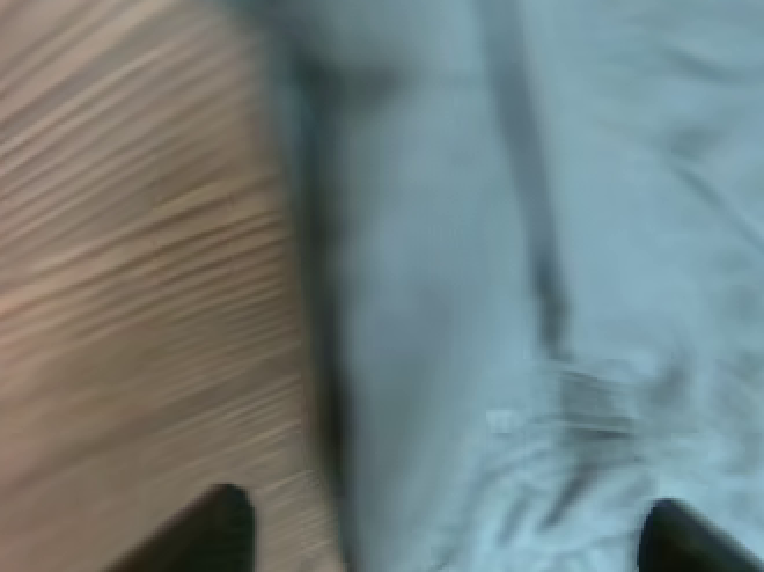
The forward distance from the fingertips along the gripper's pointing direction to the grey garment at (730, 93) is 9.0 in.
With respect to the gripper tips, the lateral displacement of the grey garment at (730, 93) is 4.4 in right.
